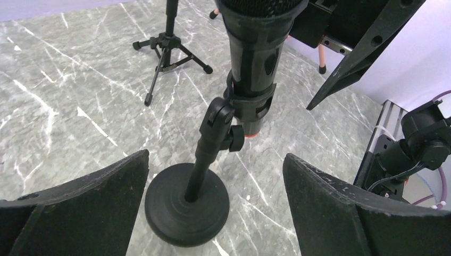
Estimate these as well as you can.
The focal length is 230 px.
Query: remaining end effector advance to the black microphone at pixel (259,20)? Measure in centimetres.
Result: 3.1 centimetres from the fingertips.
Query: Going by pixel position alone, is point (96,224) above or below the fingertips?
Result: Point (96,224) appears below the fingertips in the photo.
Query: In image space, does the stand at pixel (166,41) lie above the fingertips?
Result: Yes.
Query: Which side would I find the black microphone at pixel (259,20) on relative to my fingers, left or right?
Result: Right for the black microphone at pixel (259,20).
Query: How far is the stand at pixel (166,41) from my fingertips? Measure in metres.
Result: Around 0.327 metres, I'd say.
